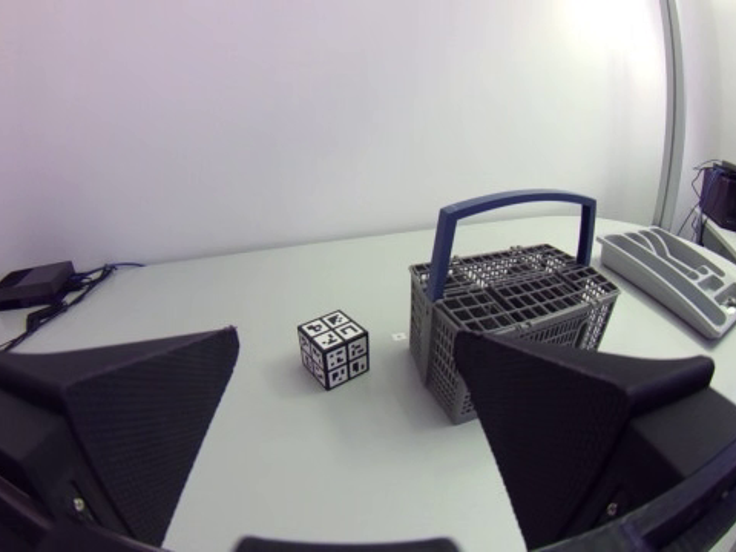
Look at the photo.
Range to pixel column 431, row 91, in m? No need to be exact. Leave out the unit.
0.70

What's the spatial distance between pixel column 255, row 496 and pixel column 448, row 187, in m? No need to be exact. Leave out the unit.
0.76

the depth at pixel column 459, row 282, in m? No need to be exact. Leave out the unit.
0.36

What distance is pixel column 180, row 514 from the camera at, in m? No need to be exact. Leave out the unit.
0.23

